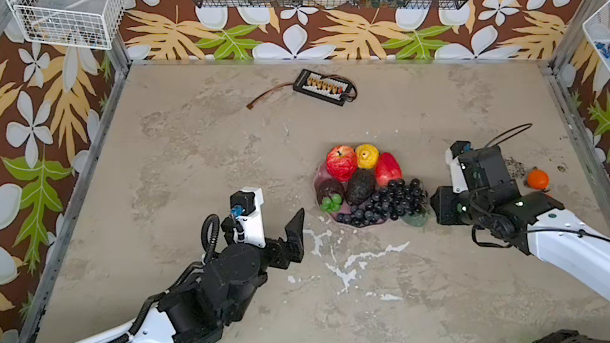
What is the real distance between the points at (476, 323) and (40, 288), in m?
0.844
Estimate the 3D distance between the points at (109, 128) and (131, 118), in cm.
5.9
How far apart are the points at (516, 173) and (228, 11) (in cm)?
78.5
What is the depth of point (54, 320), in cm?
83.7
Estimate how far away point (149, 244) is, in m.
0.912
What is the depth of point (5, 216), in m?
0.798
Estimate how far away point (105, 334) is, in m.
0.532
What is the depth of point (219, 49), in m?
1.238
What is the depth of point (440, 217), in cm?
78.4
